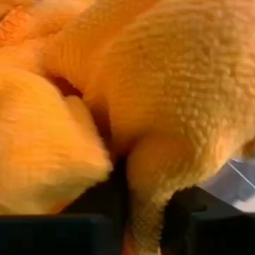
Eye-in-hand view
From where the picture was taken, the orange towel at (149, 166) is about 7 cm away.
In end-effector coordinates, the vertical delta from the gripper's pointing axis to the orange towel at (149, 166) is 2 cm up.
